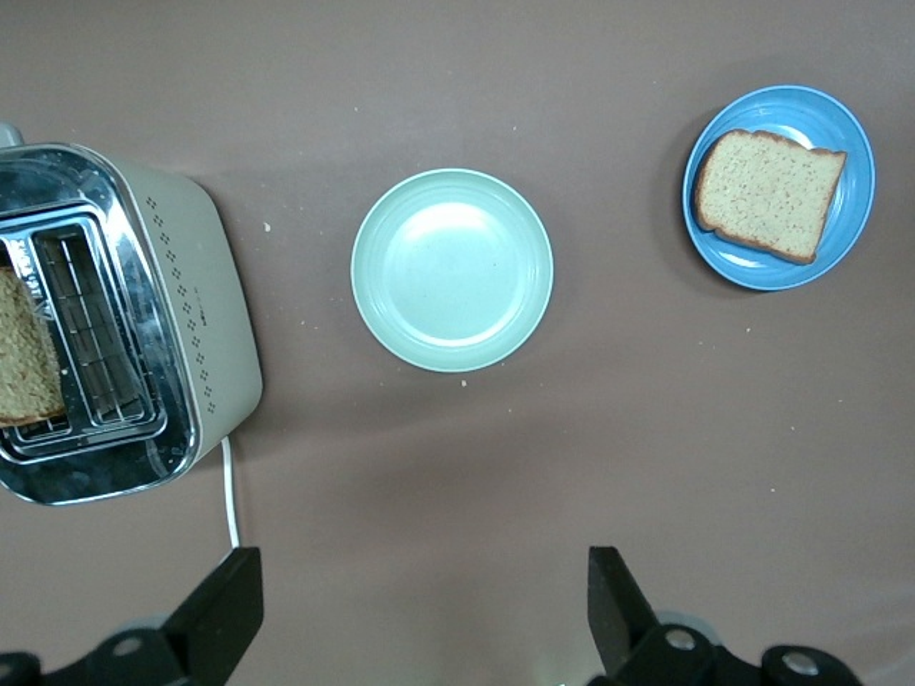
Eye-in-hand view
- the toaster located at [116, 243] distance along gripper axis (inches): 9
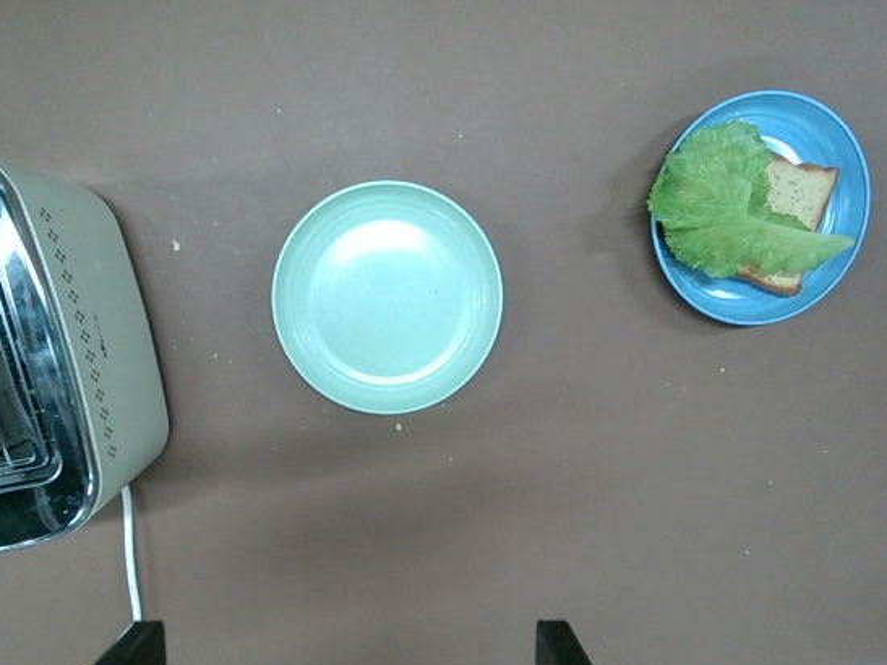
- the toaster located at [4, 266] distance along gripper axis (inches): 8
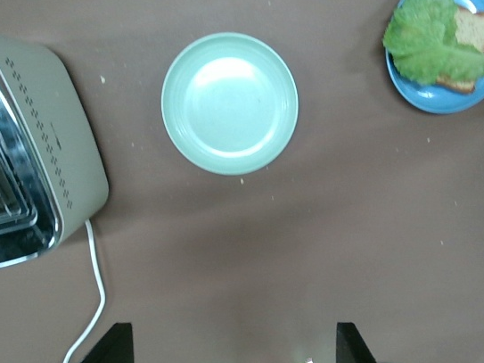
- the mint-green plate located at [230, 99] distance along gripper axis (inches): 15
